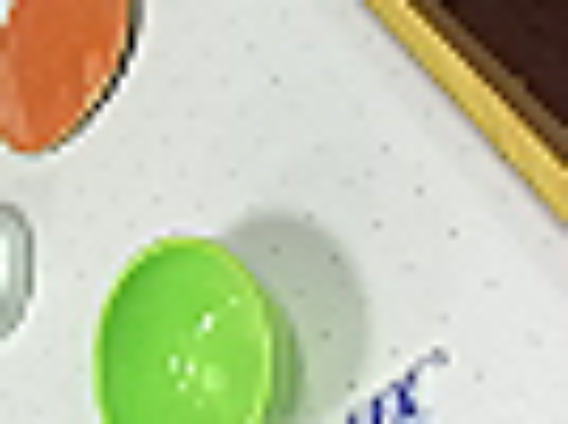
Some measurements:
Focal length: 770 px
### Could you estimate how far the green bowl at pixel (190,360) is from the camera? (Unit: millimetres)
402mm

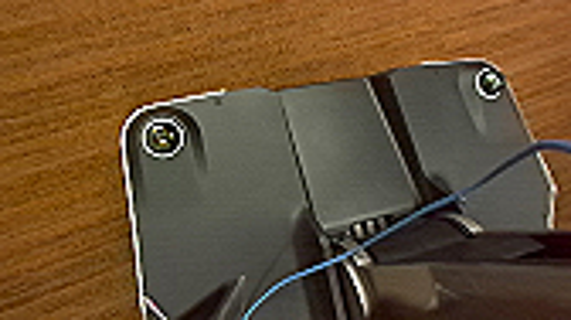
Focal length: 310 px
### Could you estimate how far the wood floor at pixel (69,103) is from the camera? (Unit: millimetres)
649mm

